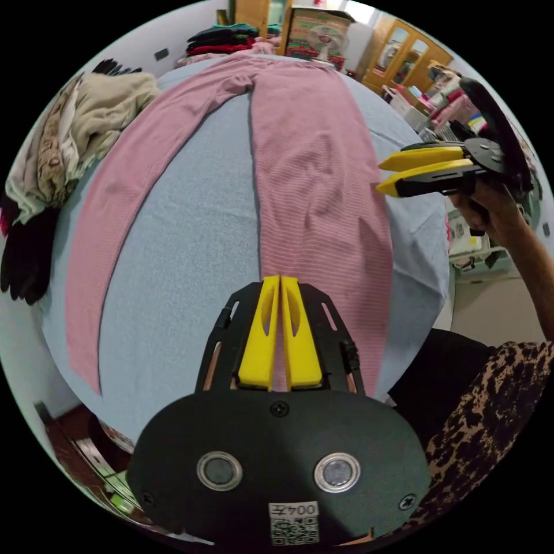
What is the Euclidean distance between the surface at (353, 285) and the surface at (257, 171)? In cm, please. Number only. 18.6
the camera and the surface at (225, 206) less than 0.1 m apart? No.
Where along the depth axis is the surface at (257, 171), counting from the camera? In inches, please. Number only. 7.0
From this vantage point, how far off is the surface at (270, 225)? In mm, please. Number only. 176
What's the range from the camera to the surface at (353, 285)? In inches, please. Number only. 7.2
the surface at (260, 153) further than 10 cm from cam Yes.
